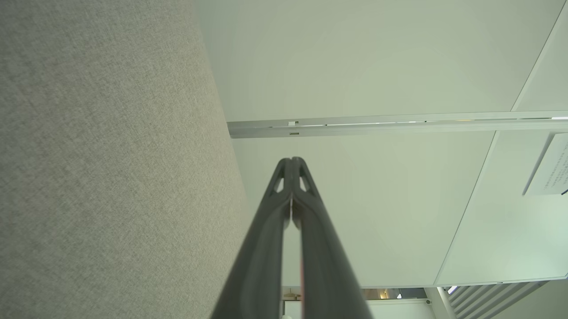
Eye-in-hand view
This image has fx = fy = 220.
A straight line from the surface at (x=375, y=201) to the surface at (x=391, y=209) would be three inches long.
Between the surface at (x=168, y=50) and the surface at (x=439, y=104), the distance is twenty-nine inches.
The distance from the surface at (x=500, y=123) to the surface at (x=425, y=249) is twenty-five inches.
The camera is separated from the surface at (x=500, y=123) by twenty-six inches.
From where the picture was taken, the surface at (x=168, y=50) is about nine inches away.
